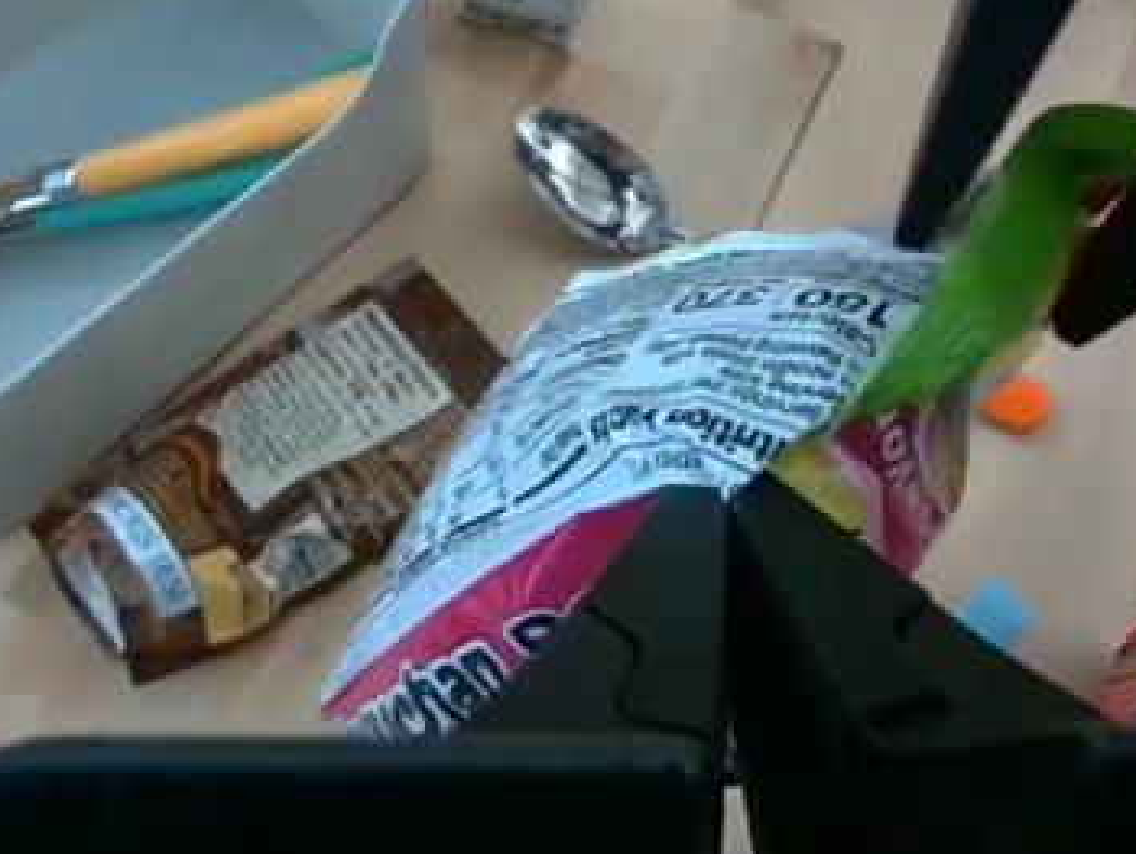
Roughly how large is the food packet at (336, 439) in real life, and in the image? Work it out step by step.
Real span ≈ 12.1 cm
Edges: (75, 609), (489, 341)
Span in pixels = √((489 - 75)² + (609 - 341)²) = 493 px
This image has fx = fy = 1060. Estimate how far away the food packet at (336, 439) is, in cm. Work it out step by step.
Distance from the camera = focal length · real span / span in pixels = 1060 · 12.1 / 493 = 26.0 cm
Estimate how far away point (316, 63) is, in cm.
33.2
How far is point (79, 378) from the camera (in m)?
0.24
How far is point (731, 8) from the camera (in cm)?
35.8
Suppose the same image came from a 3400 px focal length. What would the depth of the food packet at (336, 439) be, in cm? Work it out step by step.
Distance from the camera = focal length · real span / span in pixels = 3400 · 12.1 / 493 = 83.4 cm
